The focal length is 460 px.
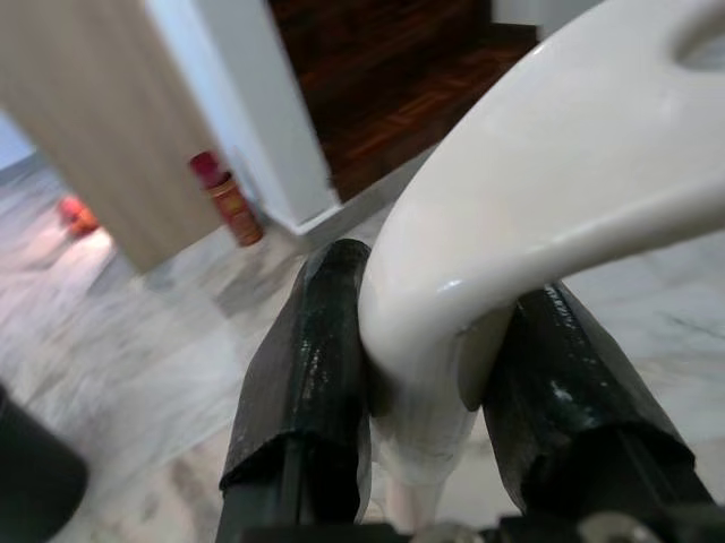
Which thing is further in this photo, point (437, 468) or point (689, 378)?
point (689, 378)

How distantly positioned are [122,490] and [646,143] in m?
1.147

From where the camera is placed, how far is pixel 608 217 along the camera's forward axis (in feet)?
0.215

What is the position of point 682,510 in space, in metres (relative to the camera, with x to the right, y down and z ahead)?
(0.043, 0.033, 0.062)

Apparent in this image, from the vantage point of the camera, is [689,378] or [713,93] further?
[689,378]

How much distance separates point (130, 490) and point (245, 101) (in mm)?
874

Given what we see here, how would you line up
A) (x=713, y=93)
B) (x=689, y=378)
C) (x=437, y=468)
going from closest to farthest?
1. (x=713, y=93)
2. (x=437, y=468)
3. (x=689, y=378)

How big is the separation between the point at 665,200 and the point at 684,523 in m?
0.044

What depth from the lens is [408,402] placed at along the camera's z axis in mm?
69

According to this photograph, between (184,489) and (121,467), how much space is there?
179 mm

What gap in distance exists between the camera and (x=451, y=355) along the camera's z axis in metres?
0.060

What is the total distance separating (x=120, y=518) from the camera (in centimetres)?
90.8

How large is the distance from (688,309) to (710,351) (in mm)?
88

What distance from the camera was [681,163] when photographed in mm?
62

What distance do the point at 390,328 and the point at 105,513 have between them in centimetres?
112.5

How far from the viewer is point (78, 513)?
3.093 feet

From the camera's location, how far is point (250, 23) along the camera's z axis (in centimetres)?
97.4

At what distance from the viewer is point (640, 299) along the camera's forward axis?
3.023ft

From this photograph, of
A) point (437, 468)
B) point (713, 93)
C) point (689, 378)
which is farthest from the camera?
point (689, 378)

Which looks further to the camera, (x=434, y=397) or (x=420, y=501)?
(x=420, y=501)

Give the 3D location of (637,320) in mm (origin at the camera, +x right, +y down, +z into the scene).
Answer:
(542, 110, 895)

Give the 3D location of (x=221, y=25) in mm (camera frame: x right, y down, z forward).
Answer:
(-291, -497, 944)

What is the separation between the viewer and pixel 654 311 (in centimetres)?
89.8
